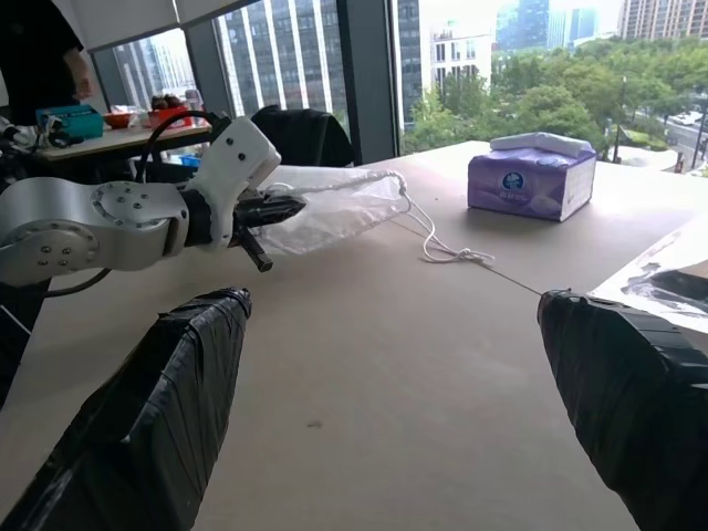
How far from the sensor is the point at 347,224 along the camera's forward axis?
1.552ft

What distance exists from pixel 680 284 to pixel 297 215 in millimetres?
330

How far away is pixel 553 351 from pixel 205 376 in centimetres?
7.2

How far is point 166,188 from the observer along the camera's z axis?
334mm

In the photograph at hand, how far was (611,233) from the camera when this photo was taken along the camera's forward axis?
434 millimetres

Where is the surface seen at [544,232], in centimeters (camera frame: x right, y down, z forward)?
(20.6, -3.4, 45.5)

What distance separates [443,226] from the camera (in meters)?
0.500

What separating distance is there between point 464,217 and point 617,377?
18.26 inches

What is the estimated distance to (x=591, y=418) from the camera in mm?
79

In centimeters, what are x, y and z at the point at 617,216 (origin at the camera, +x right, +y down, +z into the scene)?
(29.7, -5.4, 47.5)

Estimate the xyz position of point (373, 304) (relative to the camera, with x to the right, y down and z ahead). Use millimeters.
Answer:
(21, 33, 364)

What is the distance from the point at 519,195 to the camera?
1.635 ft

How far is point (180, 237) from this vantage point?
0.328 meters

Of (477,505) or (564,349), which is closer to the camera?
(564,349)

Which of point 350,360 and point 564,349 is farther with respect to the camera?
point 350,360

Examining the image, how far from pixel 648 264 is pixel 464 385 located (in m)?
0.213

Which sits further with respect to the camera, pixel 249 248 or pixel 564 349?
pixel 249 248

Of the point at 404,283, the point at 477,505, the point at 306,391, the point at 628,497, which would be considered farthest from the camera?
the point at 404,283

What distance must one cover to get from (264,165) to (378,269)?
0.151 m

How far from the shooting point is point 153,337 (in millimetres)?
70

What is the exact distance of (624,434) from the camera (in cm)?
7.0

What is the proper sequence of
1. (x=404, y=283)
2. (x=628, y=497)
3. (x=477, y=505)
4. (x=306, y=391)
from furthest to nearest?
(x=404, y=283), (x=306, y=391), (x=477, y=505), (x=628, y=497)

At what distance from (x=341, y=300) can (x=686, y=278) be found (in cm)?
26.5
